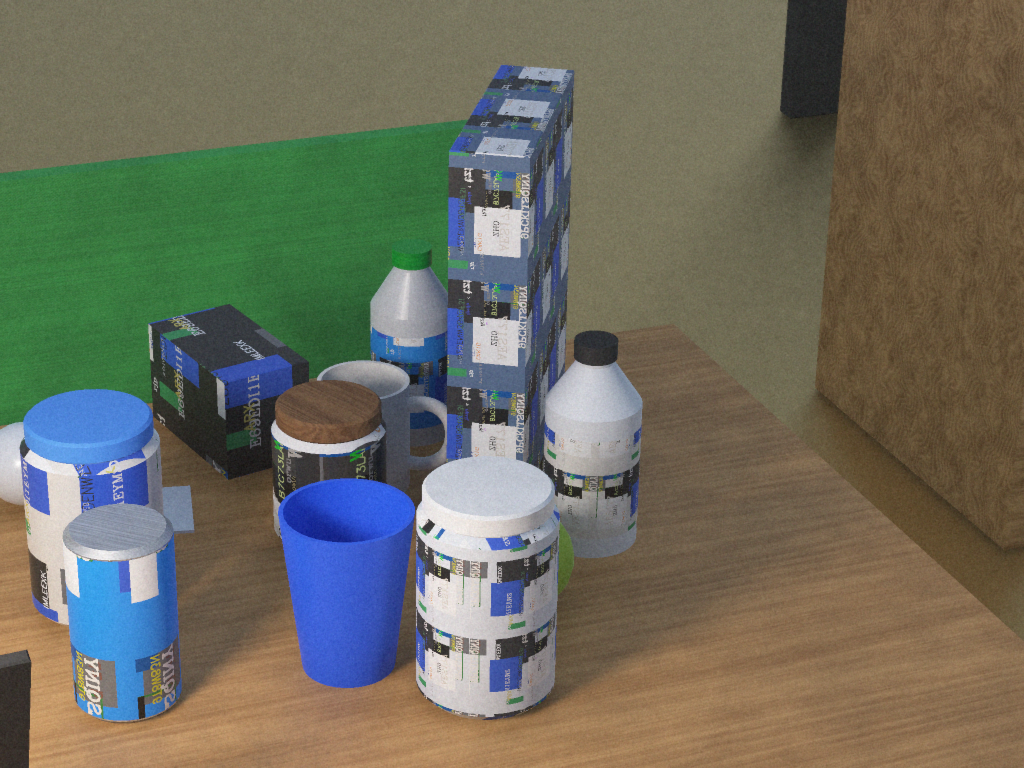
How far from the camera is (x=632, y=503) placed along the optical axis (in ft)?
5.29

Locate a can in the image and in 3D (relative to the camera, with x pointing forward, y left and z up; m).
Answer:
(122, 612), at (1.380, 0.232, -0.136)

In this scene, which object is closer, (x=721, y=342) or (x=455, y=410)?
(x=455, y=410)

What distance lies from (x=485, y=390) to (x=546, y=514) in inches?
8.04

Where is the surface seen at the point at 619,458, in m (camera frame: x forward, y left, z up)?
(1.583, -0.074, -0.051)

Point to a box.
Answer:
[508, 263]

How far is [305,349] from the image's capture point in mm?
2143

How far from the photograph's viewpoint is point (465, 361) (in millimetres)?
1567

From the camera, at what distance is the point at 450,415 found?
5.208 feet

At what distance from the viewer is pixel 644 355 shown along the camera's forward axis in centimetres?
191.3

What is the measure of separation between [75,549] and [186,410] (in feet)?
1.23

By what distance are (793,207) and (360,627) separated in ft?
10.36

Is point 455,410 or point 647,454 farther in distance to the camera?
point 647,454

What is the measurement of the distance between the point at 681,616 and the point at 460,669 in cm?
19.8

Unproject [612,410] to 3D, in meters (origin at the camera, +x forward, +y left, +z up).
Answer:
(1.569, -0.068, -0.018)

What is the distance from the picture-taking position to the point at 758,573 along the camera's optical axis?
1.60 metres

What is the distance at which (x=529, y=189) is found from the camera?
1506 millimetres

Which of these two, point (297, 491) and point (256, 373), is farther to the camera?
point (256, 373)

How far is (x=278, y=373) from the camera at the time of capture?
1.69 metres
